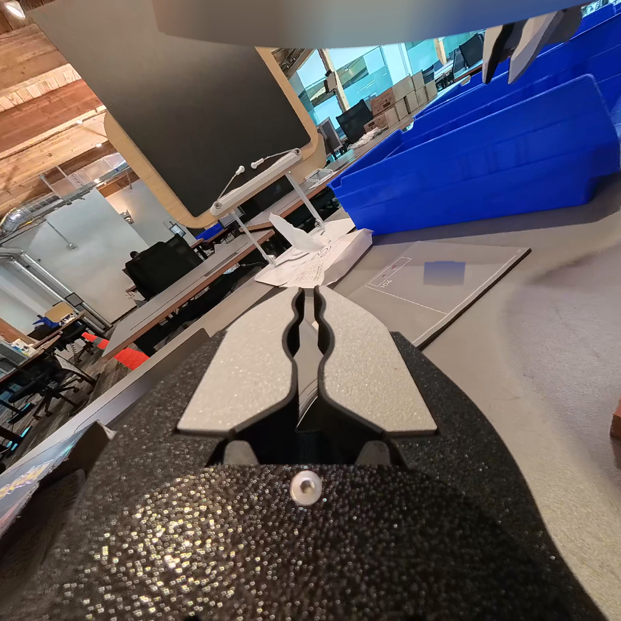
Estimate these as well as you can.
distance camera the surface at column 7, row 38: The depth at the surface at column 7, row 38 is 2.753 metres.
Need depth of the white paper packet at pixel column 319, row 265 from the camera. The camera sees the white paper packet at pixel column 319, row 265 at a depth of 0.371 metres.
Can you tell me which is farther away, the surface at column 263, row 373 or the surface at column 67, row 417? Seen from the camera, of the surface at column 263, row 373 and the surface at column 67, row 417 the further one is the surface at column 67, row 417.
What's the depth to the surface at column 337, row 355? From the viewpoint of this photo, the surface at column 337, row 355 is 0.084 metres away.
